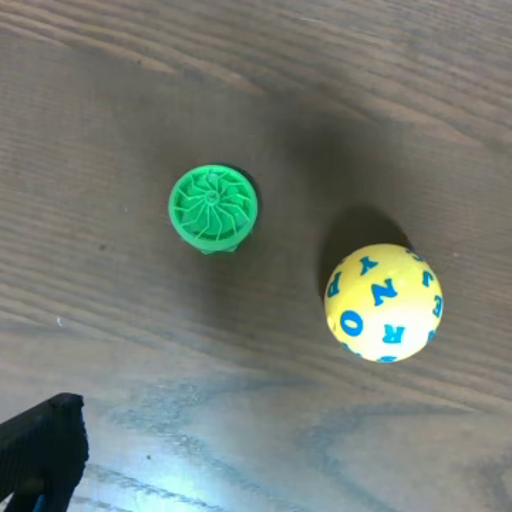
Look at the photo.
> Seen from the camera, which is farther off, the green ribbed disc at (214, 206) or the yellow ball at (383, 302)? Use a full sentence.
Out of the green ribbed disc at (214, 206) and the yellow ball at (383, 302), the one further from the camera is the green ribbed disc.
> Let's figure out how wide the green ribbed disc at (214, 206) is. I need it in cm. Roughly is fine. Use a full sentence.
A grasp on the green ribbed disc at (214, 206) requires a jaw opening of about 5 cm.
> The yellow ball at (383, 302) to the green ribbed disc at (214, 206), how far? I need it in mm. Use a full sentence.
In the real scene, the yellow ball at (383, 302) and the green ribbed disc at (214, 206) are separated by 112 mm, point to point.
